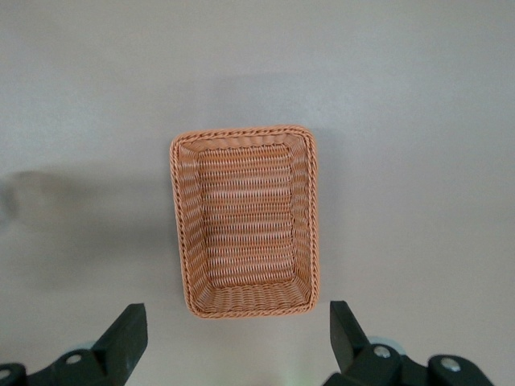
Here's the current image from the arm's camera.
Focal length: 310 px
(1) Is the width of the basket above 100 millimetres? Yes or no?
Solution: yes
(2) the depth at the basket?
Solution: approximately 581 millimetres
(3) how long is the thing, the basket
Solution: approximately 339 millimetres
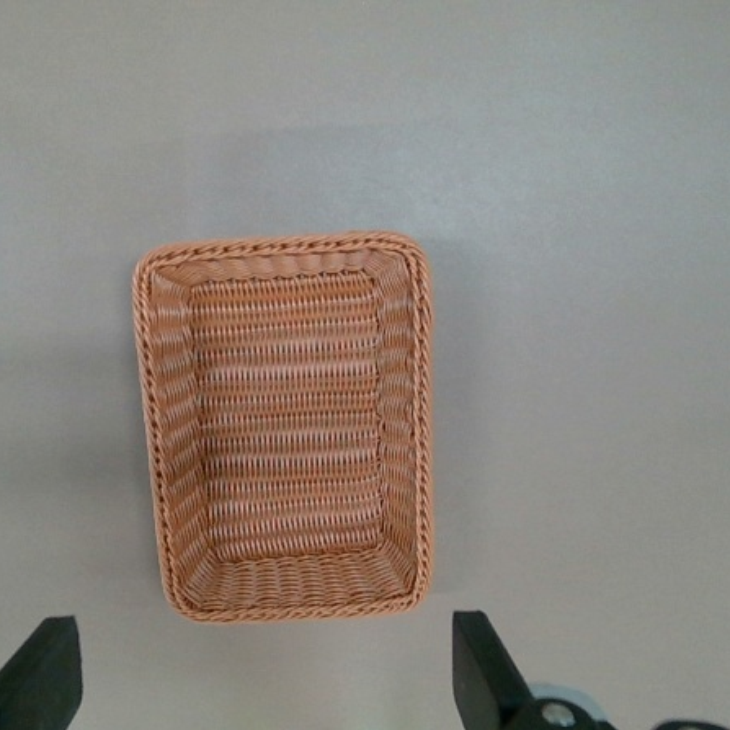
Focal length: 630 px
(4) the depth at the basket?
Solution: approximately 584 millimetres
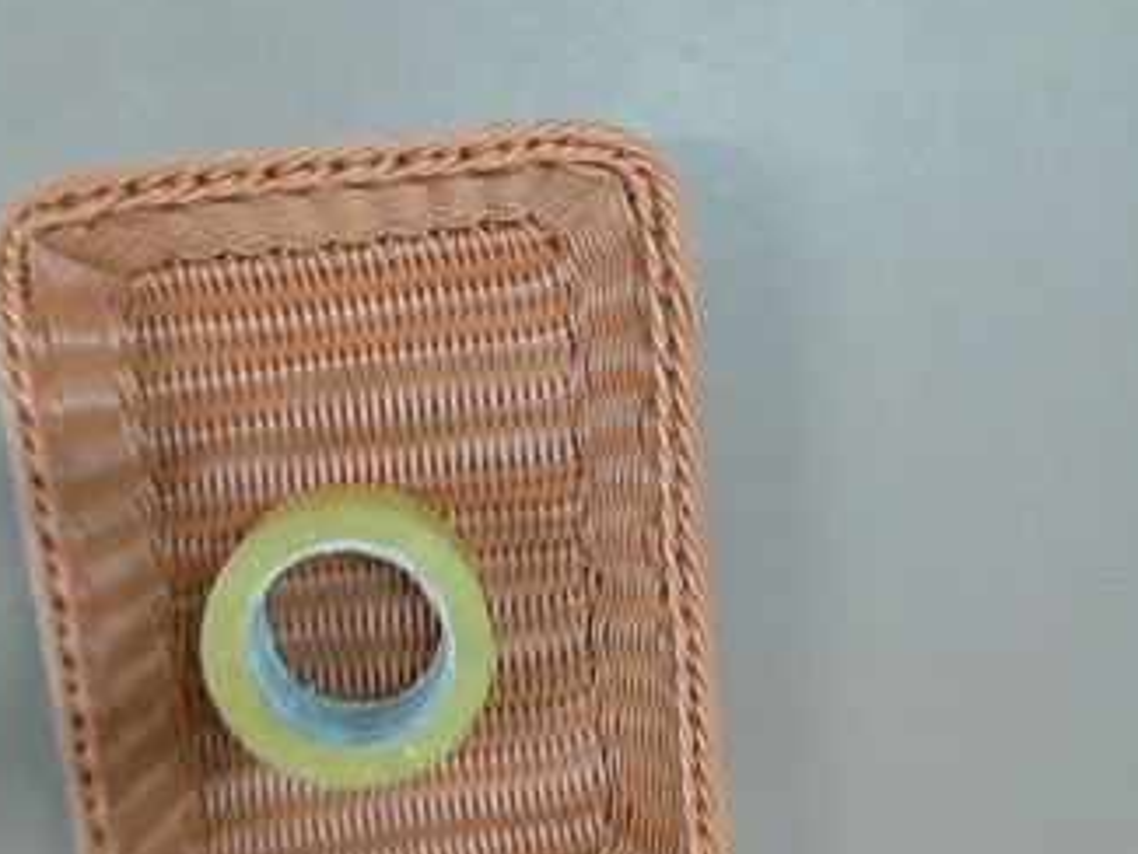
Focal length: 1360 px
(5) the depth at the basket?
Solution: approximately 527 millimetres
